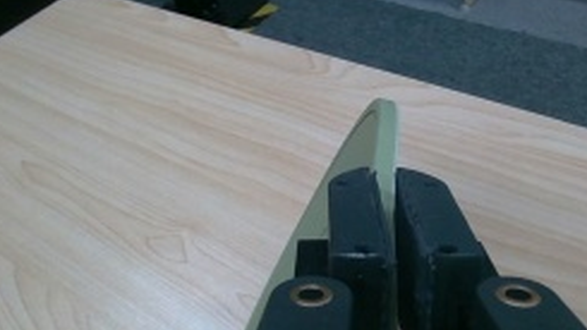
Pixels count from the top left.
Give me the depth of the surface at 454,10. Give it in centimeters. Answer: 140.8 centimeters
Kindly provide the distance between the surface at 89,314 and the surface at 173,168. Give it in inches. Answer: 4.0 inches
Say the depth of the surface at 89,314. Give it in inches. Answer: 10.7 inches
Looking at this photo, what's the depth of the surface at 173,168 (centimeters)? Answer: 33.3 centimeters
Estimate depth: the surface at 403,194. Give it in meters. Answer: 0.097 meters
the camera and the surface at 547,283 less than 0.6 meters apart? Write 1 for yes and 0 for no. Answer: 1
